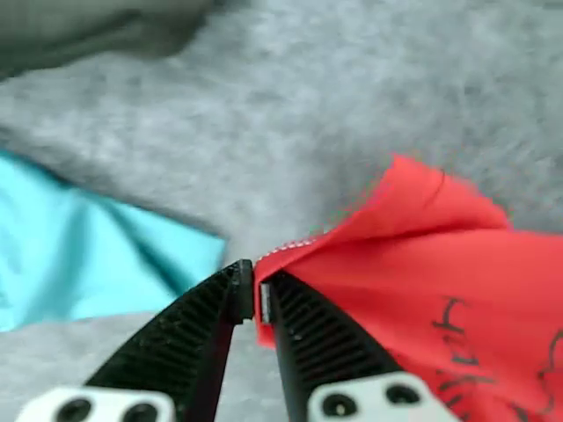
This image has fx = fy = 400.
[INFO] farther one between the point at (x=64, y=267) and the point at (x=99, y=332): point at (x=99, y=332)
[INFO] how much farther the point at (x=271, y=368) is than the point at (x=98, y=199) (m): 0.048
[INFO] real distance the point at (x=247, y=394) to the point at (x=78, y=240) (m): 0.115
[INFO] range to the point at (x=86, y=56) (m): 0.135
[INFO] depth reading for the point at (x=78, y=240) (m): 0.145
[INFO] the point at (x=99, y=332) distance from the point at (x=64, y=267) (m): 0.052
